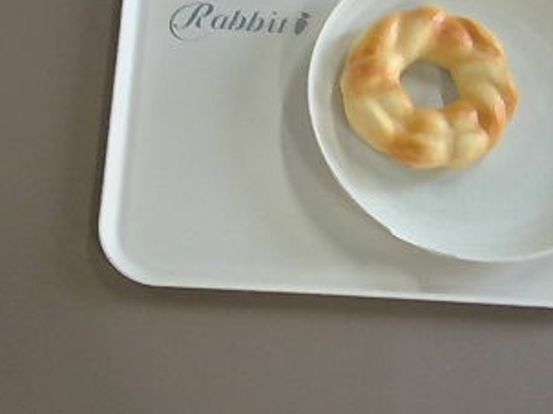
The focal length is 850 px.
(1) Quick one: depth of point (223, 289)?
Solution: 47.0 cm
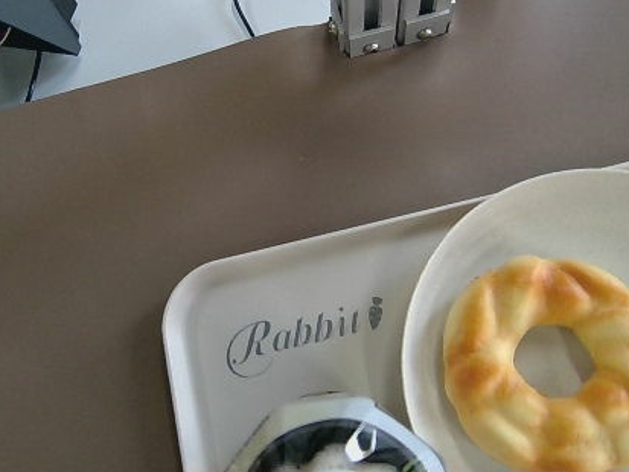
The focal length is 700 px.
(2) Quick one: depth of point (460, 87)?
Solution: 41.2 cm
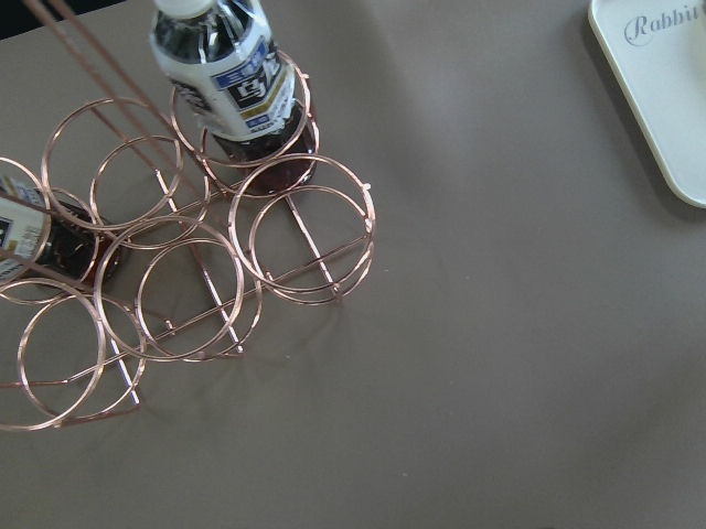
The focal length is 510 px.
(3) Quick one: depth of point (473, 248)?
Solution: 41.9 cm
